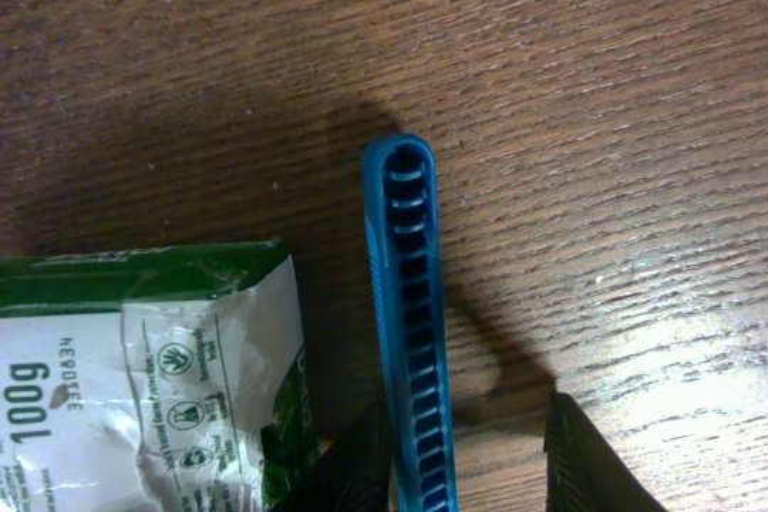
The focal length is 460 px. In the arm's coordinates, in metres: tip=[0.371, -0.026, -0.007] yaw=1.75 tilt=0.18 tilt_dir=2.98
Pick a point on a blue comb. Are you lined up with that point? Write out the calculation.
Blue comb: pixel (400, 164)
Going straight down, the gripper lands at: (449, 424)
Gap right in the picture ≈ -0.009 m
Gap up in the picture ≈ 0.052 m
Picture right, in the arm's axes = (cos(yaw), sin(yaw)) = (cos(1.75), sin(1.75)) = (-0.178, 0.984)
Picture up, in the arm's axes = (-sin(yaw), cos(yaw)) = (-0.984, -0.178)
Move = gap right × picture right + gap up × picture up = -0.009 × (-0.178, 0.984) + 0.052 × (-0.984, -0.178) = (-0.050, -0.018) m
New position = tip + move = (0.371, -0.026) + (-0.050, -0.018) = (0.321, -0.044) m
Distance to move = √((-0.050)² + (-0.018)²) = 0.053 m
Lined up (within 0.02 m)? 0.053 ≥ 0.02, so no
